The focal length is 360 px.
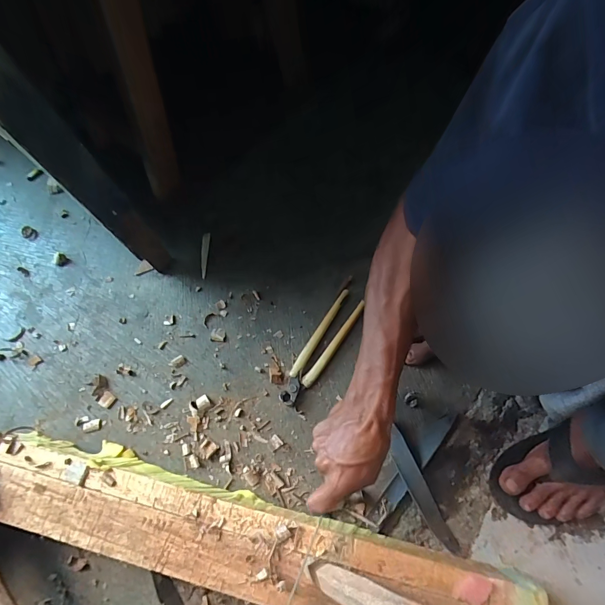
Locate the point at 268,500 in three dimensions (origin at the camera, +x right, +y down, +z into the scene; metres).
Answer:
(-0.050, 0.297, 0.539)

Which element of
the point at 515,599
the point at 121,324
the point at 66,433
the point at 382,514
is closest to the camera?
the point at 515,599

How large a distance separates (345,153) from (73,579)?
33.56 inches

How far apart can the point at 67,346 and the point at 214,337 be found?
26.0cm

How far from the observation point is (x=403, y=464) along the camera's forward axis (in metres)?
0.54

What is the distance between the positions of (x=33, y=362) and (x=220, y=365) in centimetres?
32.6

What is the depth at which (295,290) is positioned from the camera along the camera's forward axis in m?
0.66

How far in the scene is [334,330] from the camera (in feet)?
2.06

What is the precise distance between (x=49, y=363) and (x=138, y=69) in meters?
0.50

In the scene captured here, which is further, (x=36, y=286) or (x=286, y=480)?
(x=36, y=286)

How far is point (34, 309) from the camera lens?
26.14 inches

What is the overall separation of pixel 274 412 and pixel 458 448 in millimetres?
295

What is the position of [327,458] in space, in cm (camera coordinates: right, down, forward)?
(2.8, 17.5, 40.4)

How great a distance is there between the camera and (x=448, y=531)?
0.51m

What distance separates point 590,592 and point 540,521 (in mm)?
96

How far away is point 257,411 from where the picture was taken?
590 mm

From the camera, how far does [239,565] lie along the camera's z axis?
440 millimetres

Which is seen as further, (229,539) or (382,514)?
(382,514)

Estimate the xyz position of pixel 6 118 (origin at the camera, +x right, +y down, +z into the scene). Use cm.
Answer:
(-29.7, -18.4, 36.0)

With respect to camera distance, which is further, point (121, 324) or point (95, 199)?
point (121, 324)

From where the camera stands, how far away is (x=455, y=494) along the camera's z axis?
53.9 cm

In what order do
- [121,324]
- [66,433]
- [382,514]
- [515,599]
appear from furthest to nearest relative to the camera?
[121,324] → [66,433] → [382,514] → [515,599]

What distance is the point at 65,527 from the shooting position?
1.509ft
